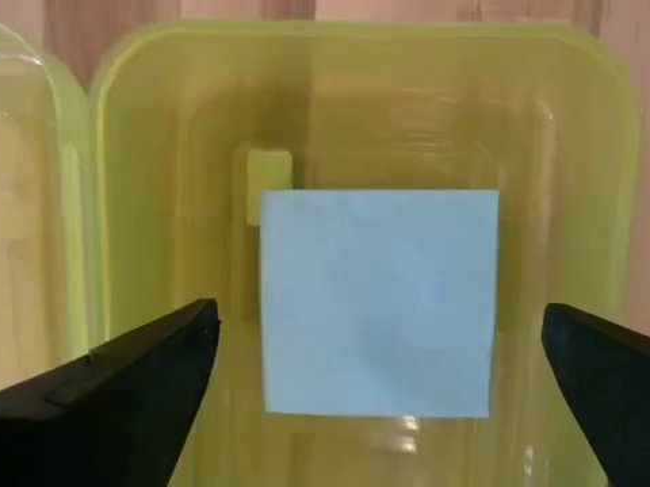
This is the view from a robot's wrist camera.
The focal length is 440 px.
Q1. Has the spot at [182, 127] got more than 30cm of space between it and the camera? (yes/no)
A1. no

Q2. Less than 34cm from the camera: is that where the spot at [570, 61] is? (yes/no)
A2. yes

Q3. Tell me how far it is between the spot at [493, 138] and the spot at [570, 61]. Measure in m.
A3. Approximately 0.040m.

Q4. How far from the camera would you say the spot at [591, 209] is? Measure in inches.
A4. I'd estimate 6.3in.

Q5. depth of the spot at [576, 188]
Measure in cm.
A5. Around 15.8cm.

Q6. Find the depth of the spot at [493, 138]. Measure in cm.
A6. The spot at [493, 138] sits about 15.6cm away.

